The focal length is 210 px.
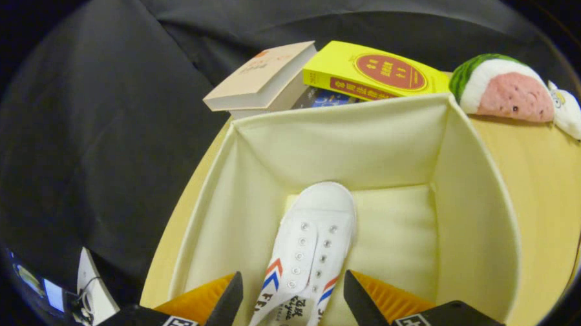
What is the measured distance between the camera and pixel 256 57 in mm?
498

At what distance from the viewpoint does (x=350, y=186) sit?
0.24 metres

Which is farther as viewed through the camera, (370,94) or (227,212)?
(370,94)

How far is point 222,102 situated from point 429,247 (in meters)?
0.43

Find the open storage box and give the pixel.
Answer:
[475,207]

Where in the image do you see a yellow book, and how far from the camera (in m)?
(372, 73), 0.310 m

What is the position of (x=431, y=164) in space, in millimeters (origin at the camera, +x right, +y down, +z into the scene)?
(145, -3, 180)

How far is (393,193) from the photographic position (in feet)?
0.76

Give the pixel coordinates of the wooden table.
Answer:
[556,181]

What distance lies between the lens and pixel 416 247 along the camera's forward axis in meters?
0.18

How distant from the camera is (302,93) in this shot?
0.36 metres

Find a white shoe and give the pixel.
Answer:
[303, 265]

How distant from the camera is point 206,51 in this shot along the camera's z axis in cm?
65.8

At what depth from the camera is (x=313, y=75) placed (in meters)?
0.33

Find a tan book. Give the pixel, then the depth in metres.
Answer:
(262, 77), 0.355 metres

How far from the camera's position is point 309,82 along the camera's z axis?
349mm

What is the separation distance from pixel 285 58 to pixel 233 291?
18.25 inches

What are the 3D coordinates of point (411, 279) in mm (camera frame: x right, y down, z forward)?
(132, 140, 162)

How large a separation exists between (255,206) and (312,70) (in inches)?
10.65

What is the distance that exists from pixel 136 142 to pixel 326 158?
0.72 meters

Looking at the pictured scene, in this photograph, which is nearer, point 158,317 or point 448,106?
point 158,317

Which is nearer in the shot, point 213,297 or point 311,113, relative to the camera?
point 213,297

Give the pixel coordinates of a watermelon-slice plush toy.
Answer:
(501, 90)
